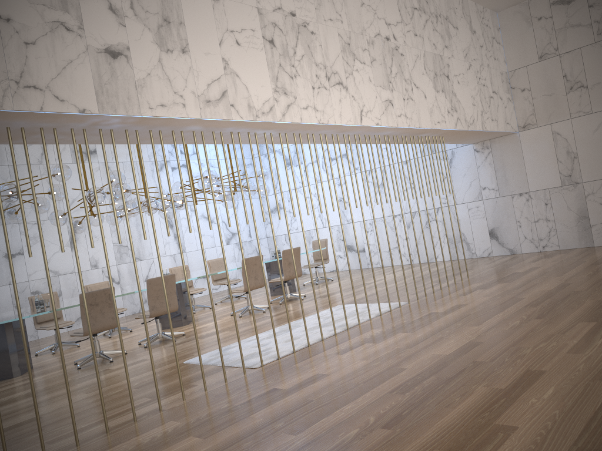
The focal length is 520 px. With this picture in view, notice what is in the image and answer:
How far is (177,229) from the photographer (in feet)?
15.8

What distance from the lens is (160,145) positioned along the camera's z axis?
1383 centimetres

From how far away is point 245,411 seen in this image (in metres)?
4.05

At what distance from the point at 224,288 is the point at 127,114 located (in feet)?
35.4

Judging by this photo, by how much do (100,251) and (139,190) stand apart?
74.3 inches

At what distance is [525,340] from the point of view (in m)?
4.62

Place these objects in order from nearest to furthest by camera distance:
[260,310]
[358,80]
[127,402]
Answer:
[127,402] → [358,80] → [260,310]

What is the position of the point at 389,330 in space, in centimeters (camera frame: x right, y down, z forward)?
(101, 120, 594)

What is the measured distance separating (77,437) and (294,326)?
3.56 metres

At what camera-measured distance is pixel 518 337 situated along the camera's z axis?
4748 mm

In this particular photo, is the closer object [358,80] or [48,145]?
[358,80]

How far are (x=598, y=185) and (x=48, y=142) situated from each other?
30.8 feet

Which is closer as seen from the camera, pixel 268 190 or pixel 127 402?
pixel 127 402

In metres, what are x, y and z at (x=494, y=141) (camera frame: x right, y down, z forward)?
(4.11, -1.79, 11.05)

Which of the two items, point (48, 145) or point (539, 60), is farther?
point (48, 145)

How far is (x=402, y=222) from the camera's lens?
1281 centimetres

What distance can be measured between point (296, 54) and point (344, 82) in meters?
0.85

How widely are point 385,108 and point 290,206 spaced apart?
837 centimetres

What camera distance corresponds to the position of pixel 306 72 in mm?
6049

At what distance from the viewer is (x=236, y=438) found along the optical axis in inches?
139

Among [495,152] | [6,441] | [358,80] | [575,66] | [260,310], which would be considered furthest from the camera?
[495,152]

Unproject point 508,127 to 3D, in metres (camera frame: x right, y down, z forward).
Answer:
(4.10, -1.94, 10.31)

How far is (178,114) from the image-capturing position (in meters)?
4.68
